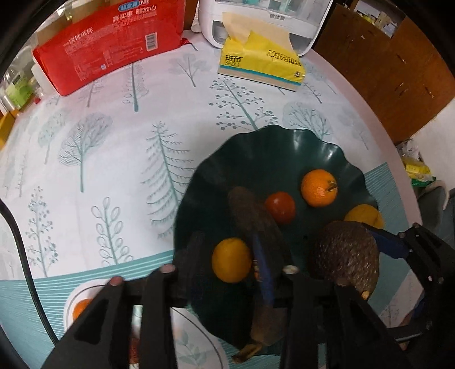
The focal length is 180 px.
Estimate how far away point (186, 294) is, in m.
0.068
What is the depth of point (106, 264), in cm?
13.1
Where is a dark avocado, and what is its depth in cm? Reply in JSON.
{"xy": [345, 253], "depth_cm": 9.0}
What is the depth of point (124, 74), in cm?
21.6
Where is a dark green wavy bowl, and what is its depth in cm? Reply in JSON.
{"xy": [279, 142], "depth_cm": 17.5}
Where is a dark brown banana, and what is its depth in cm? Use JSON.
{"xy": [250, 216], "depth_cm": 13.0}
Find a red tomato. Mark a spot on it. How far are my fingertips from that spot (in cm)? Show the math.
Where the fingertips would meet: at (226, 237), depth ≈ 13.1 cm
Red tomato: at (280, 207), depth ≈ 14.2 cm
Ahead = object depth − fingertip depth = 14.2 − 13.1 = 1.1 cm
Right of the fingertips ≈ 4.6 cm
Down from the fingertips ≈ -2.2 cm
Distance = √(ahead² + right² + down²) = √(1.1² + 4.6² + (-2.2)²) = 5.2 cm
